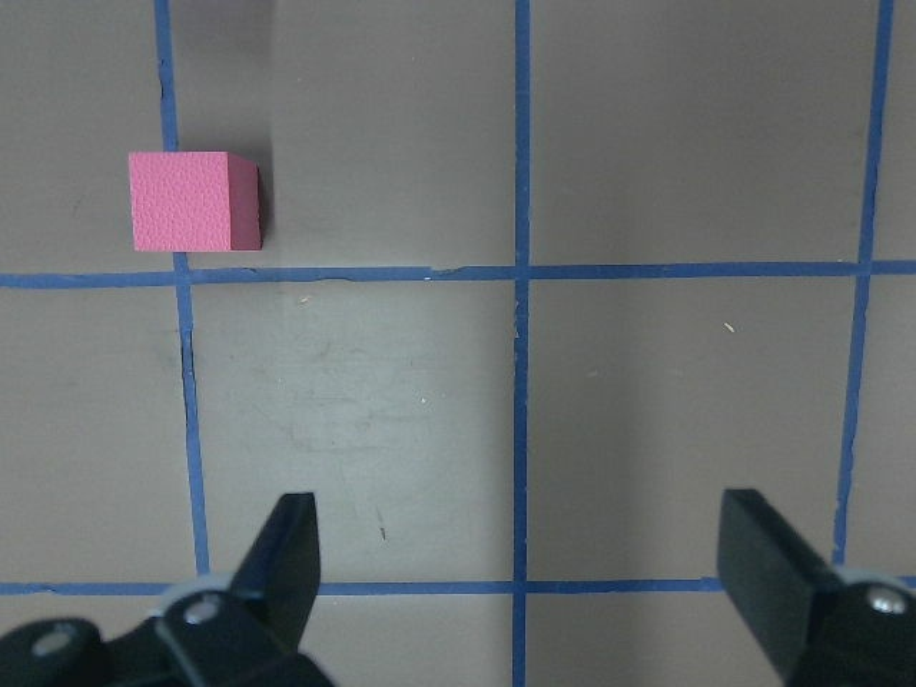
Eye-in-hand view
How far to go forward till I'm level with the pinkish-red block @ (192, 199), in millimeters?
approximately 264 mm
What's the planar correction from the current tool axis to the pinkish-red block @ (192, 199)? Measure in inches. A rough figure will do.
7 in to the left, then 3 in up
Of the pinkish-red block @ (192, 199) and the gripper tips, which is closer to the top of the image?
the pinkish-red block @ (192, 199)
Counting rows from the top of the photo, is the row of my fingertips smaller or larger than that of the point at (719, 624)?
smaller
